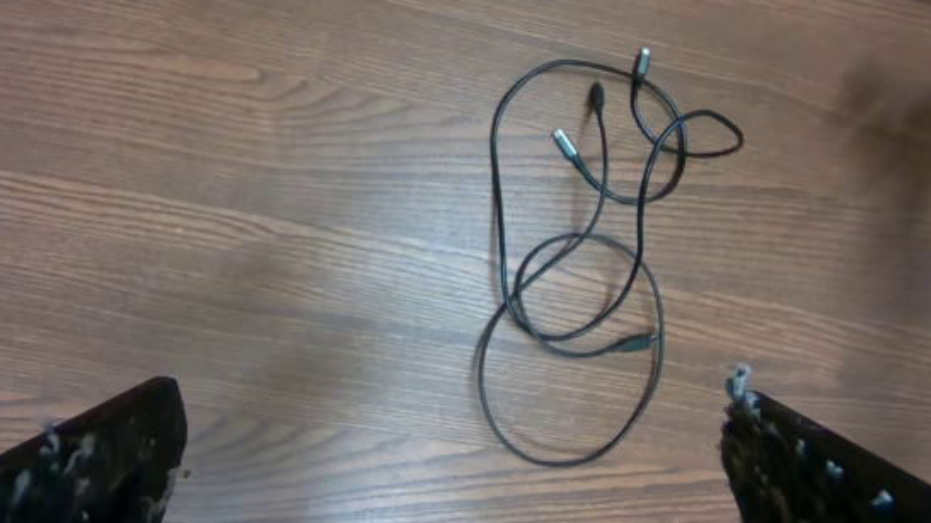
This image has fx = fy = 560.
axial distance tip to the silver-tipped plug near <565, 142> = 0.427 meters.
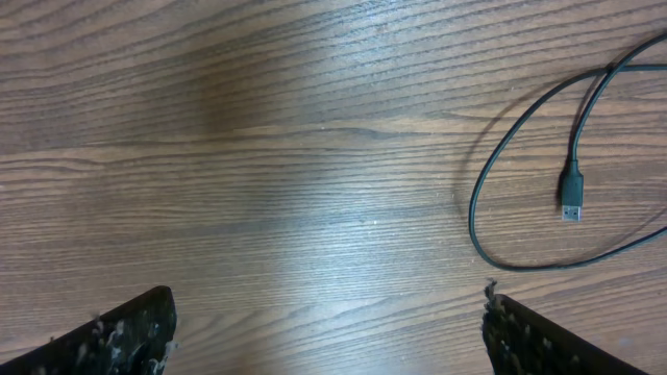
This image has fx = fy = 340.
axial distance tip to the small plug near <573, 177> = 0.167 meters.
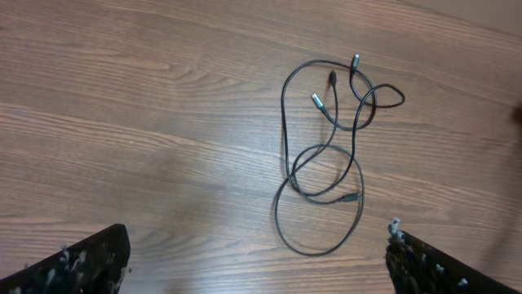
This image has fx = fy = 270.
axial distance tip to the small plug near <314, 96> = 0.429 meters.
